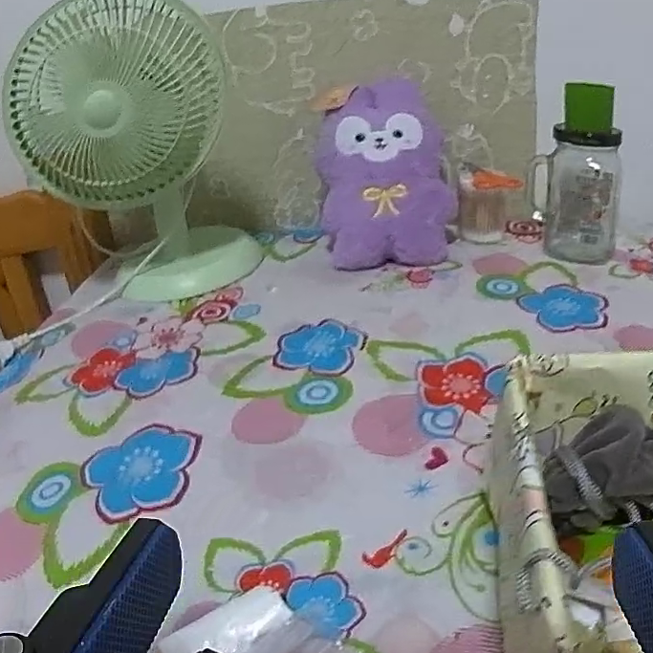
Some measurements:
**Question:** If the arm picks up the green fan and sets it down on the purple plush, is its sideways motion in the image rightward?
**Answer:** Yes.

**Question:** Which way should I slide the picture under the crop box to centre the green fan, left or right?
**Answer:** Right.

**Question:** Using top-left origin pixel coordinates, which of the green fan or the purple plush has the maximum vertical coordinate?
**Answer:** The purple plush.

